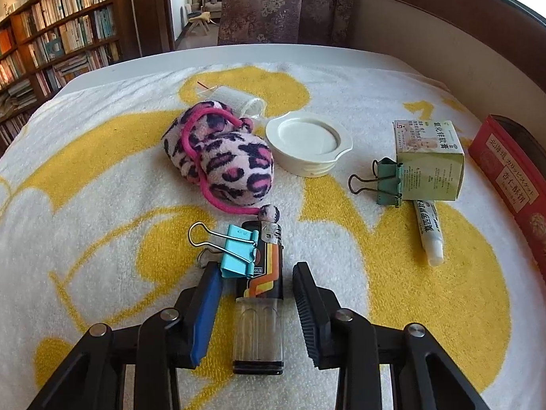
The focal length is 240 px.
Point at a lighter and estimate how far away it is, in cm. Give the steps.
Position in the image: (259, 296)
Edges: (236, 297), (282, 297)
Size in pixels = 282 - 236 = 46 px
Physical size: about 2.1 cm
Distance from the camera = focal length * physical size / size in pixels = 240 * 2.1 / 46 = 11.0 cm
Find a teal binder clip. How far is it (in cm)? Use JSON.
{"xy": [389, 170], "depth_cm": 14.2}
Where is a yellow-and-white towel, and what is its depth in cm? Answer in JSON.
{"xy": [74, 238], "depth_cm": 13.3}
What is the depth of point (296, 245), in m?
0.14
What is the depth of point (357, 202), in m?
0.16
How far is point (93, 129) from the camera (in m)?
0.21
